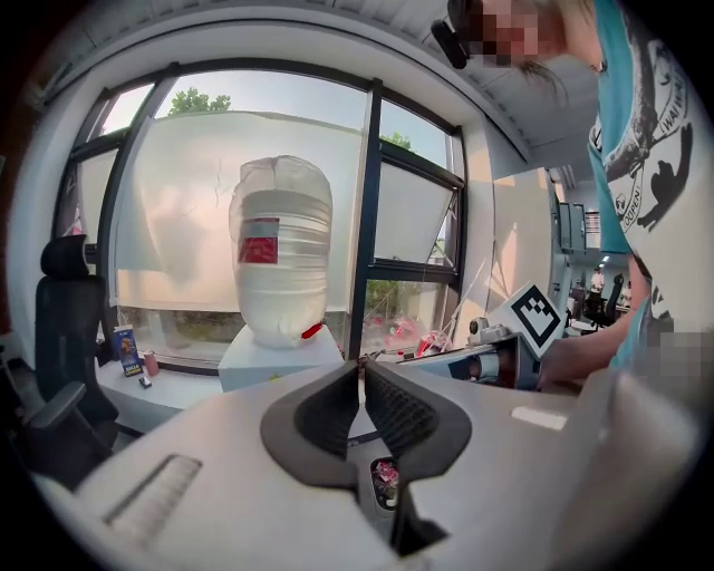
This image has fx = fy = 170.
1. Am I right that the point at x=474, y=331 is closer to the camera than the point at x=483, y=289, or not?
yes
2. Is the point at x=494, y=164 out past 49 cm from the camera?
yes
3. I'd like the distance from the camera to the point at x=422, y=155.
approximately 116.9 cm
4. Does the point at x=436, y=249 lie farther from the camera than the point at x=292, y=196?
yes
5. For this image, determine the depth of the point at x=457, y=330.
approximately 129.4 cm
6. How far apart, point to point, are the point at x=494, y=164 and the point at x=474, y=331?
approximately 163.2 cm
